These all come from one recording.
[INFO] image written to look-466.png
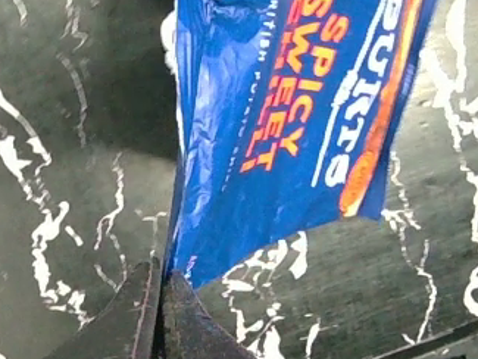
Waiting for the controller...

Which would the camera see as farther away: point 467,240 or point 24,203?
point 467,240

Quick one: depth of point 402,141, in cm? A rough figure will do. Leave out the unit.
30

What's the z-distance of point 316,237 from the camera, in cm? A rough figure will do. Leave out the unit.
30

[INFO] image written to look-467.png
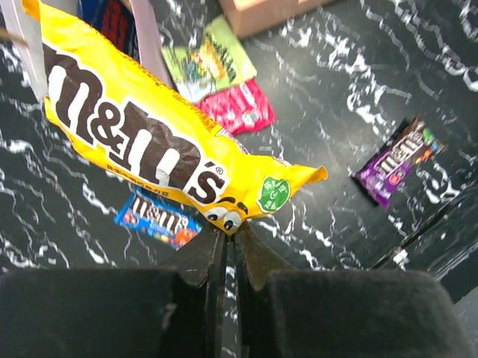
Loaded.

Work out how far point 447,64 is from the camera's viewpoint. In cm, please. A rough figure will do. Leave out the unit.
41

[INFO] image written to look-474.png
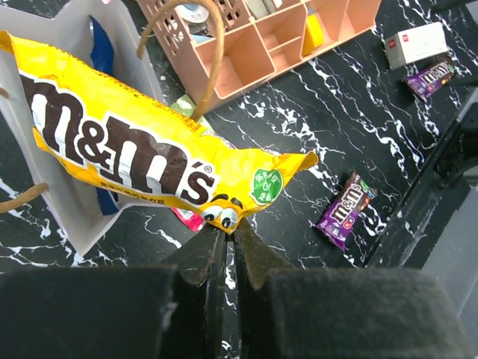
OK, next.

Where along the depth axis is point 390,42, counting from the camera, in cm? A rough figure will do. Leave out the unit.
52

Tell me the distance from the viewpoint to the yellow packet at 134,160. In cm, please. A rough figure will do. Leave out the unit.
10

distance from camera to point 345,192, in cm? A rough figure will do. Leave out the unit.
48

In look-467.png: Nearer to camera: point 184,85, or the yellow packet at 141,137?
yellow packet at 141,137

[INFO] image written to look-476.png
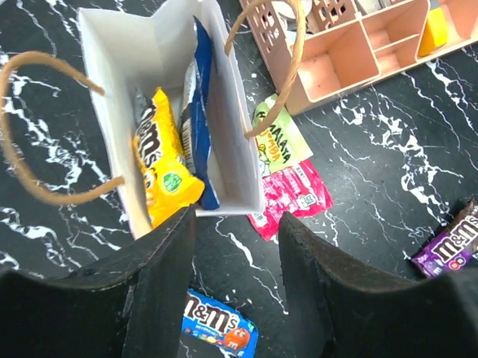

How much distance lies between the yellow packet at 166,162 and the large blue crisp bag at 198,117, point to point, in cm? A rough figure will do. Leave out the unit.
4

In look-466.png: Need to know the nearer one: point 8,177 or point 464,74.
point 8,177

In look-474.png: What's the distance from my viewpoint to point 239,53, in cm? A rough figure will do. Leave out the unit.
39

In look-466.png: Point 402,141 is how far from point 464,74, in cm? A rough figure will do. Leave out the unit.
4

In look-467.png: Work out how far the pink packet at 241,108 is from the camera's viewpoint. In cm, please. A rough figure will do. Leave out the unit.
40

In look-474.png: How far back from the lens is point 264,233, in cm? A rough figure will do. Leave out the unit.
44

